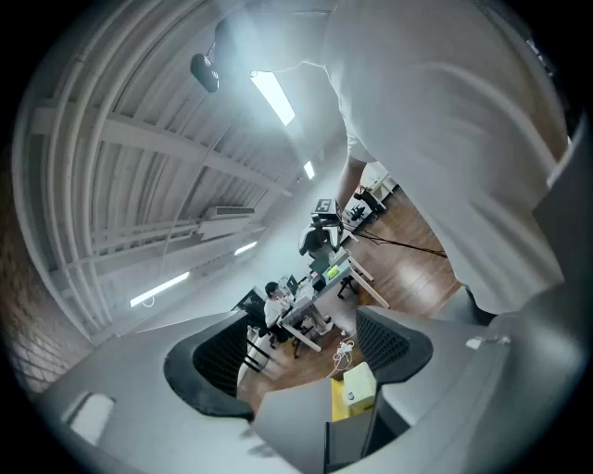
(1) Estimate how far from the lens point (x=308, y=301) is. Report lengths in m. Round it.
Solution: Point (x=308, y=301) sits about 1.49 m away.
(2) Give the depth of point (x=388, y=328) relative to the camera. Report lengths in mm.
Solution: Maybe 66 mm.
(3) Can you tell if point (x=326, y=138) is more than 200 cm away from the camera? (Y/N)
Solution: Y
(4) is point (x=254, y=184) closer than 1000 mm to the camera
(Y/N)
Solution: N
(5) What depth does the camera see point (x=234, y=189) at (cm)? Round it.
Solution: About 267 cm.
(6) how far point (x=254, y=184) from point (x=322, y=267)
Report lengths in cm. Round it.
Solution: 249 cm or so.
